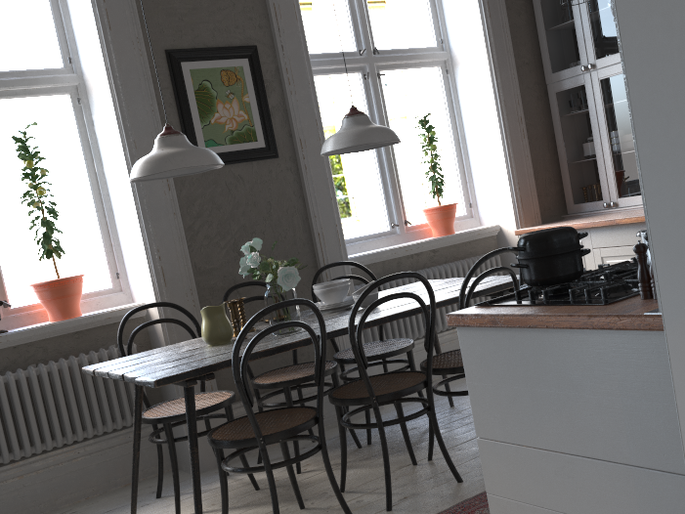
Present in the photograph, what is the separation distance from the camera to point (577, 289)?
2.35m

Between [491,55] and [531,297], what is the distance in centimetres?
374

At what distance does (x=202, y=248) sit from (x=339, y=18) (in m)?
5.87

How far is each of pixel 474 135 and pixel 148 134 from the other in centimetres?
241

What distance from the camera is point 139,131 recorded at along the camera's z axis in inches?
176

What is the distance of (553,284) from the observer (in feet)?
7.50

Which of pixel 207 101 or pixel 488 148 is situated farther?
pixel 488 148

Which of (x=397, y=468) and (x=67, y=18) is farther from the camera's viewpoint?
(x=67, y=18)

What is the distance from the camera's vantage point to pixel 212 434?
132 inches

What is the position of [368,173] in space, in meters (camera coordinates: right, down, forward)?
(0.31, -0.95, 9.92)

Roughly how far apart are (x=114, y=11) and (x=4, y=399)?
1948 millimetres

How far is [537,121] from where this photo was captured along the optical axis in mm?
5925

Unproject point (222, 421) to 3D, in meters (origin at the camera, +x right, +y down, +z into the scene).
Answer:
(-0.62, 0.86, 4.57)

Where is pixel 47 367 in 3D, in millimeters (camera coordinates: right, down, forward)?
(-1428, 542, 4337)

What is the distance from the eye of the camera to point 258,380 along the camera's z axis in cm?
431

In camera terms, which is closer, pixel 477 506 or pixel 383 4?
pixel 477 506

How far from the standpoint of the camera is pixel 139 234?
4.49 meters

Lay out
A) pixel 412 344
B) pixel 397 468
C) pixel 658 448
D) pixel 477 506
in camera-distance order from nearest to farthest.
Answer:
pixel 658 448 → pixel 477 506 → pixel 397 468 → pixel 412 344

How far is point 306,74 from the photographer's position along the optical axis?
4.97m

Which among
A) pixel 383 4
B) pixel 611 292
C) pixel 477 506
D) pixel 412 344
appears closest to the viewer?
pixel 611 292

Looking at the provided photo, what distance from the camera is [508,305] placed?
7.52 feet

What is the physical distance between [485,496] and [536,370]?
4.36 ft

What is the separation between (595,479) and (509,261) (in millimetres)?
3945
